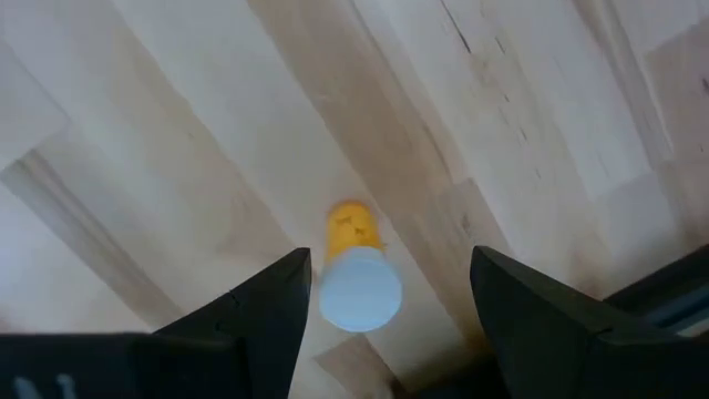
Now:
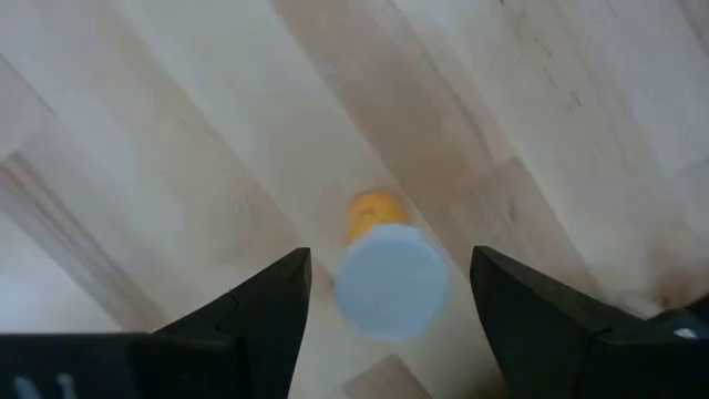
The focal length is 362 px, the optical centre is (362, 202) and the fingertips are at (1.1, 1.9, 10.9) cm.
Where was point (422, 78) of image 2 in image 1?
[398, 109]
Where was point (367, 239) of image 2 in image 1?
[343, 250]
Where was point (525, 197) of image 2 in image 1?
[476, 211]
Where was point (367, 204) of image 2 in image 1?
[344, 214]
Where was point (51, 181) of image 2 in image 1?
[64, 175]
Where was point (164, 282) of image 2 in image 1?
[164, 266]
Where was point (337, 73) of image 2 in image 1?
[326, 101]
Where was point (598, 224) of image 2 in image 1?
[533, 235]
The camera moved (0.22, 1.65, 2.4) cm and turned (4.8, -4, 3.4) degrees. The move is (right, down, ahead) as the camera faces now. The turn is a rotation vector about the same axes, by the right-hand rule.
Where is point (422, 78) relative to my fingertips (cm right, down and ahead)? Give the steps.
Same point in image 1: (398, 109)
Lens distortion: small
Corrected for the turn = (398, 109) rotated by (-4.8, 4, -3.4) degrees = (418, 137)
Parallax in y = 137 - 78 = 59 px
Pixels from centre = 137 - 202 = -65 px
Depth = (focal length × move down - pixels from centre × move ahead) / parallax = (362 × 1.65 - (-65) × 2.4) / 59 = (597.3 - (-156)) / 59 = 753.3 / 59 = 12.8 cm
Right of the camera = (x - centre x) × depth / focal length = (422 - 362) × 12.8 / 362 = 2.1 cm
Down from the camera = (y - centre y) × depth / focal length = (78 - 202) × 12.8 / 362 = -4.4 cm
Offset = (right, down, depth) - fingertips = (2.1, -4.4, 12.8) - (1.1, 1.9, 10.9) = (1.0, -6.3, 1.9) cm
Between the fingers? no
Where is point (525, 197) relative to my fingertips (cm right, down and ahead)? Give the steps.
Same point in image 1: (476, 211)
Lens distortion: small
Corrected for the turn = (476, 211) rotated by (-4.8, 4, -3.4) degrees = (506, 234)
Parallax in y = 234 - 197 = 37 px
Pixels from centre = 234 - 202 = 32 px
Depth = (focal length × move down - pixels from centre × move ahead) / parallax = (362 × 1.65 - 32 × 2.4) / 37 = (597.3 - 76.8) / 37 = 520.5 / 37 = 14.1 cm
Right of the camera = (x - centre x) × depth / focal length = (525 - 362) × 14.1 / 362 = 6.3 cm
Down from the camera = (y - centre y) × depth / focal length = (197 - 202) × 14.1 / 362 = -0.2 cm
Offset = (right, down, depth) - fingertips = (6.3, -0.2, 14.1) - (1.1, 1.9, 10.9) = (5.2, -2.1, 3.2) cm
Between the fingers? no
